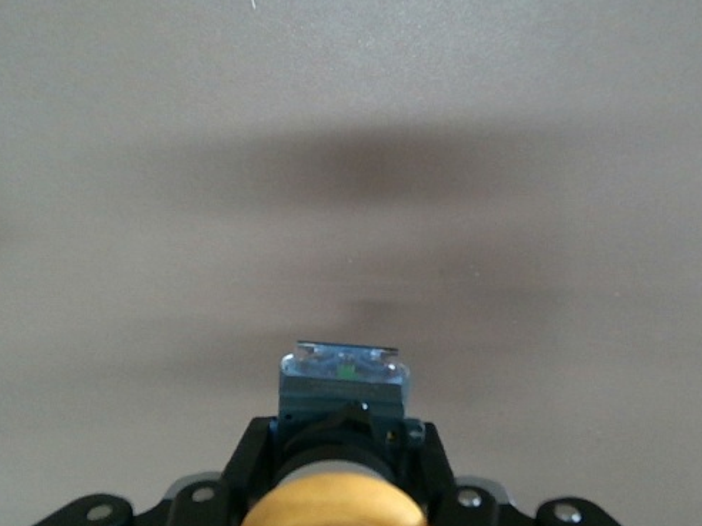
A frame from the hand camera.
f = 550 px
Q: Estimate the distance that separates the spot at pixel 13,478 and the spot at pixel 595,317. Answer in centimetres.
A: 28.5 centimetres.
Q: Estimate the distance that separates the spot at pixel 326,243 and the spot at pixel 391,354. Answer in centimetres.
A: 6.9 centimetres.
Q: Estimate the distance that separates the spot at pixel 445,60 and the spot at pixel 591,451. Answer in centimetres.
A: 18.3 centimetres.
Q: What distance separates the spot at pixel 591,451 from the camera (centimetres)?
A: 24.6 centimetres.
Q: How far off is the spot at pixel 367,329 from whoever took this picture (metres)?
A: 0.238 metres.
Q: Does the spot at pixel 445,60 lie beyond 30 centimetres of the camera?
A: Nope.
